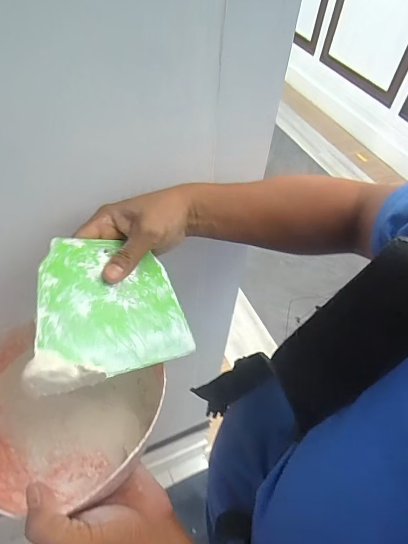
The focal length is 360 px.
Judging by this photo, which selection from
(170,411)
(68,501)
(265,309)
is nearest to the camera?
(68,501)

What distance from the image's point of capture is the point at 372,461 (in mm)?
204

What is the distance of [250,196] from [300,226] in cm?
7.1

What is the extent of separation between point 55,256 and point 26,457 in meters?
0.201

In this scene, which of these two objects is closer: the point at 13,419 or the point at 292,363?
the point at 292,363

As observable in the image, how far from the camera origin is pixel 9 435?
36.5 centimetres

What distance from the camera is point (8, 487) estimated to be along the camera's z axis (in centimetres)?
33.0

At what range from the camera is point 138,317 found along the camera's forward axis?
364 millimetres

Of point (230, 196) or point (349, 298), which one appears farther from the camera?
point (230, 196)

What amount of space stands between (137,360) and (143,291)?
7.3cm

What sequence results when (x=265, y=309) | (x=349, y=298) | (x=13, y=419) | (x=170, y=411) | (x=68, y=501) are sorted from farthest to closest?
(x=265, y=309), (x=170, y=411), (x=13, y=419), (x=68, y=501), (x=349, y=298)

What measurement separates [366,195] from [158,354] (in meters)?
0.298

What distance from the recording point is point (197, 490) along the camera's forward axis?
1.262 meters

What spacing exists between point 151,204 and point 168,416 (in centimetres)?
118.8

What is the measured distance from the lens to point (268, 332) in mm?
2196

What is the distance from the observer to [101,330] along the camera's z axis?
13.05 inches

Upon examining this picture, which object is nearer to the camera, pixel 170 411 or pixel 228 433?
pixel 228 433

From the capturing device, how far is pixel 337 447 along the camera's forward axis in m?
0.231

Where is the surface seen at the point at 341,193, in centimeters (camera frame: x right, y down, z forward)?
(16.1, -9.3, 42.5)

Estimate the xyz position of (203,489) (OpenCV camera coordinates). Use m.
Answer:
(-0.003, 0.760, 1.269)

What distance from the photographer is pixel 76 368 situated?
292mm

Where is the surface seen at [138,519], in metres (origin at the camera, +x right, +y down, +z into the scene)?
(-0.055, 0.208, 0.304)

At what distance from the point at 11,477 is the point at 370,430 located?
317mm
